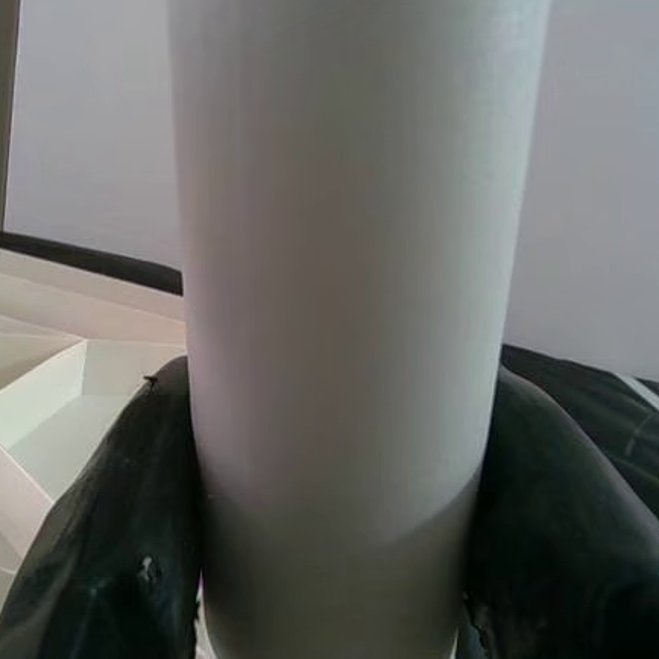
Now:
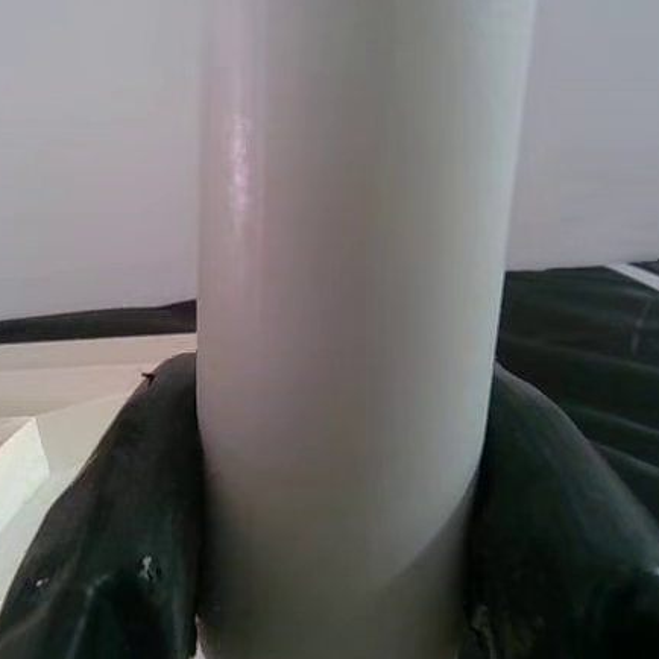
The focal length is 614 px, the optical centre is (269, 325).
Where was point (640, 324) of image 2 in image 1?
[637, 432]
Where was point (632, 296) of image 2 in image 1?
[634, 406]
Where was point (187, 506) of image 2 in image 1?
on the gripper
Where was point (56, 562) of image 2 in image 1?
on the gripper
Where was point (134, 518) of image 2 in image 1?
on the gripper
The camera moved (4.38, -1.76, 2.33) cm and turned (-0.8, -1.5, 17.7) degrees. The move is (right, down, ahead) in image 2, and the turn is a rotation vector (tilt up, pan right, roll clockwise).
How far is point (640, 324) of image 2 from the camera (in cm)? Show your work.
In image 1: (637, 432)
Lens distortion: small
Without the rotation = (637, 432) rotated by (0.8, 1.5, -17.7) degrees = (673, 304)
Parallax in x = 673 - 640 = 33 px
Pixels from centre = 673 - 269 = 404 px
Depth = (focal length * move right - pixels from centre * move ahead) / parallax = (614 * 4.38 - 404 * 2.33) / 33 = (2689.32 - 941.32) / 33 = 1748 / 33 = 53.0 cm
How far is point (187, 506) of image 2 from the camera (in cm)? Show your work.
In image 1: it moves with the camera, so can't triangulate
Estimated depth ~ 6.3 cm
